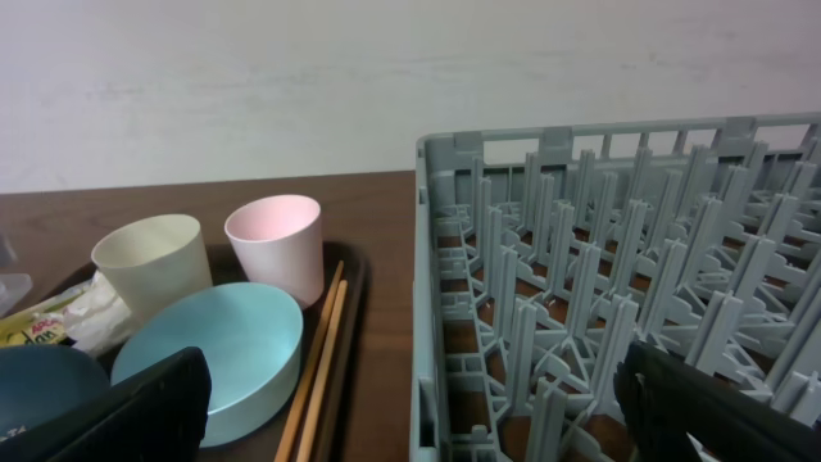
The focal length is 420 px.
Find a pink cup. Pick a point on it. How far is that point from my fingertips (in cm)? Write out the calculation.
Where the fingertips would meet: pixel (405, 382), depth: about 9.5 cm
Pink cup: pixel (275, 225), depth: about 37.6 cm
Ahead = object depth - fingertip depth = 37.6 - 9.5 = 28.1 cm
Right of the fingertips: about -11.9 cm
Down from the fingertips: about -3.9 cm
Straight-line distance = sqrt(ahead^2 + right^2 + down^2) = sqrt(28.1^2 + (-11.9)^2 + (-3.9)^2) = 30.8 cm
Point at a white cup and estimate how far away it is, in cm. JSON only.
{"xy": [137, 250], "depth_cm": 34.4}
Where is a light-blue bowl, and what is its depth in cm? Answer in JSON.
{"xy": [237, 320], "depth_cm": 33.4}
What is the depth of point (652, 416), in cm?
7.7
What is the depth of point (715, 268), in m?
0.352
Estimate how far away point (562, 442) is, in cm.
23.2
